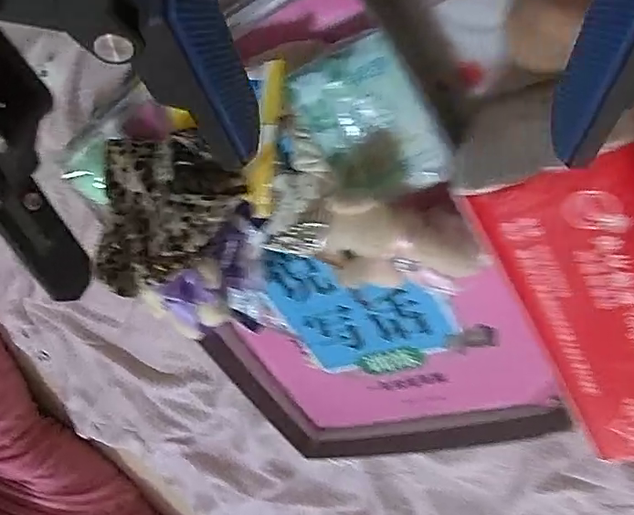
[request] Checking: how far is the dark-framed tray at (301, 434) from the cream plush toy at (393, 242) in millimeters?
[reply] 256
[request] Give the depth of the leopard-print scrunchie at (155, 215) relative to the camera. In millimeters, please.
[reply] 270
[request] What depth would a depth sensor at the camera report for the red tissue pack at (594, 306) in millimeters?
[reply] 201
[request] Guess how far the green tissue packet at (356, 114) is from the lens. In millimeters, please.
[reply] 241
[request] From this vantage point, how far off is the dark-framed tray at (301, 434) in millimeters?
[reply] 444
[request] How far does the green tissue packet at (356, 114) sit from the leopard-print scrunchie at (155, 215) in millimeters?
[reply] 109
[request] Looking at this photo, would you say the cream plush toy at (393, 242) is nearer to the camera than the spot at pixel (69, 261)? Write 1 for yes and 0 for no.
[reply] 0
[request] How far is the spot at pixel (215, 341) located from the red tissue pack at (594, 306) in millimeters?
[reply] 277
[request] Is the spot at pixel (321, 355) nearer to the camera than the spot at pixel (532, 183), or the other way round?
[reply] spot at pixel (532, 183)
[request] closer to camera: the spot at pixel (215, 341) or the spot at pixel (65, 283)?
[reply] spot at pixel (65, 283)
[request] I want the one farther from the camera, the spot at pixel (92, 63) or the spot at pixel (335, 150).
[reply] spot at pixel (92, 63)
